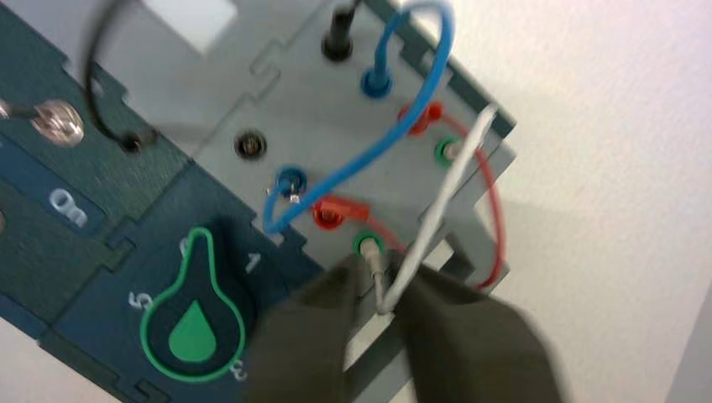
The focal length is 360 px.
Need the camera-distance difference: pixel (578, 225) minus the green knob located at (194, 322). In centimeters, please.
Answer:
12.3 cm
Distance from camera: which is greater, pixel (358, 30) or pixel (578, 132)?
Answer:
Pixel (578, 132)
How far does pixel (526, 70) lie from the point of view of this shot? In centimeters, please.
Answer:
24.8 cm
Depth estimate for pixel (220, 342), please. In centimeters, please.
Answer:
14.5 cm
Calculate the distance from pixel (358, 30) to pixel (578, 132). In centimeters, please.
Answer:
19.2 cm
